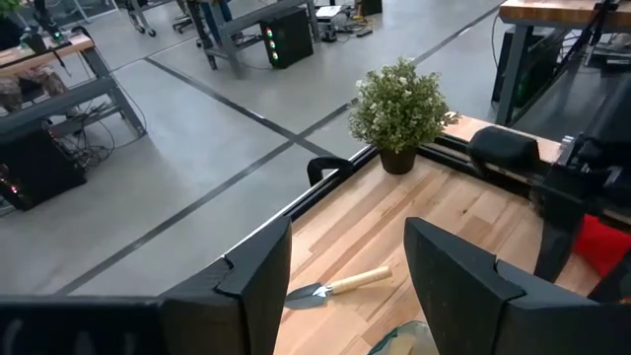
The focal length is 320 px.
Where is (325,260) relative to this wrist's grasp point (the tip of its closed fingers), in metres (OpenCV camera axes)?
(0.004, 0.119, 0.438)

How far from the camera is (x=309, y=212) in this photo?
640mm

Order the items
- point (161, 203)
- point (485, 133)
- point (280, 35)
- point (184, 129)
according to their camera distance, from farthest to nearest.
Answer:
point (280, 35), point (184, 129), point (161, 203), point (485, 133)

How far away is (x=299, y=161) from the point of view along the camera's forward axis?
2254 millimetres

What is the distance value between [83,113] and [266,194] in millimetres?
1984

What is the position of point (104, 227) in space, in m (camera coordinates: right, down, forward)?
(-1.436, 0.315, 2.126)

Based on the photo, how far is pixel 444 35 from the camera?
347.0 centimetres

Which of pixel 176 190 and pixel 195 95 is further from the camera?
pixel 195 95

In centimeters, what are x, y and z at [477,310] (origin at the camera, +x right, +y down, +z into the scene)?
(3.2, 2.6, 6.4)

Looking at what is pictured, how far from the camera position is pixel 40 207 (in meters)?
2.424

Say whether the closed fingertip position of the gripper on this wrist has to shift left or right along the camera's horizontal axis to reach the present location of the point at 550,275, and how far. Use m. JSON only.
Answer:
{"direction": "right", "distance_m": 0.136}

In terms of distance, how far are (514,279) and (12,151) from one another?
123.37 inches

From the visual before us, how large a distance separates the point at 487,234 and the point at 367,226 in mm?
201

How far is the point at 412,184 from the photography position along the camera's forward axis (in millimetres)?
647

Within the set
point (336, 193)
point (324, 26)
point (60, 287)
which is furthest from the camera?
point (324, 26)

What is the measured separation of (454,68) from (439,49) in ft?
1.613

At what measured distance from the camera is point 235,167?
7.744 ft

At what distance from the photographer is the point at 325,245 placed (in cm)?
57.2

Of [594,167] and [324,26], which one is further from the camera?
[324,26]

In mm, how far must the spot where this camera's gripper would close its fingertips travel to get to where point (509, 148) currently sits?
172

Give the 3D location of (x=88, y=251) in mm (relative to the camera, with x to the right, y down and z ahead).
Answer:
(-1435, 447, 1976)

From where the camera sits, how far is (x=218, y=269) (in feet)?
0.224

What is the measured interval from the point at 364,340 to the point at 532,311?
441 mm

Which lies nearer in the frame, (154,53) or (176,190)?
(176,190)

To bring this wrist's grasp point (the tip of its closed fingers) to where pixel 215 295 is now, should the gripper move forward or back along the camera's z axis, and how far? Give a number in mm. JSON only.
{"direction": "back", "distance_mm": 51}

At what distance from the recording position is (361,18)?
13.740 feet

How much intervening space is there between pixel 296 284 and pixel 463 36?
3.680m
